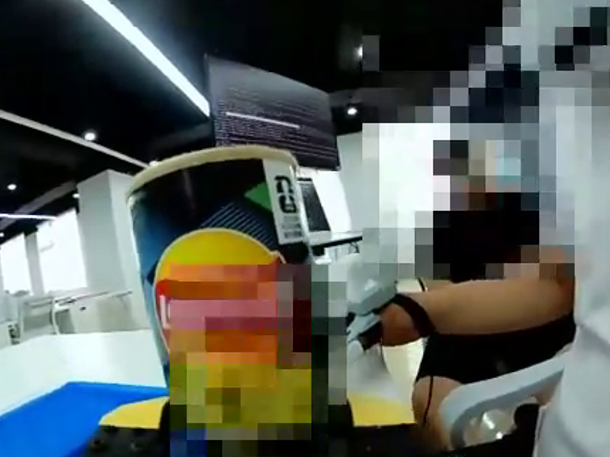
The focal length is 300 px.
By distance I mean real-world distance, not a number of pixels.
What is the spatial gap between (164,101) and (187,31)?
122.5 cm

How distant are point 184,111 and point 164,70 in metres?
1.427

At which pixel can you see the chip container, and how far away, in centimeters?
[220,239], 8.7 centimeters

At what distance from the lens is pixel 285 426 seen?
79 millimetres

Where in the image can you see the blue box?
[6,452]

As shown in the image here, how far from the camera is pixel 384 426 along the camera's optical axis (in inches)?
2.99

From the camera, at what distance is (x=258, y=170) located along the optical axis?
0.309 ft

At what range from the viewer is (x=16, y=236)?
3998 mm

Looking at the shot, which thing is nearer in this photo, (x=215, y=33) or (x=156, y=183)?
(x=156, y=183)

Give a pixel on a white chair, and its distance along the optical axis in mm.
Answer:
[487, 395], 313 mm

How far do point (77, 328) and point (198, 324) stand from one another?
3044mm

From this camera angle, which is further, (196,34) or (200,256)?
(196,34)

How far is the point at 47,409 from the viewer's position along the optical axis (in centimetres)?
16.1

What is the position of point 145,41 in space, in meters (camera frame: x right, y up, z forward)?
(-1.058, 1.390, 1.605)

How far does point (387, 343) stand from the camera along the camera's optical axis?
371mm

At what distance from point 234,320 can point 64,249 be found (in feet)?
19.642

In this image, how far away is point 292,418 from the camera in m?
0.080

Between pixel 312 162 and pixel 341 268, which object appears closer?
pixel 341 268

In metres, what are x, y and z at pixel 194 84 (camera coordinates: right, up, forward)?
(-1.016, 1.450, 2.544)

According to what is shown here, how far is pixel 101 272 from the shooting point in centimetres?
359.9
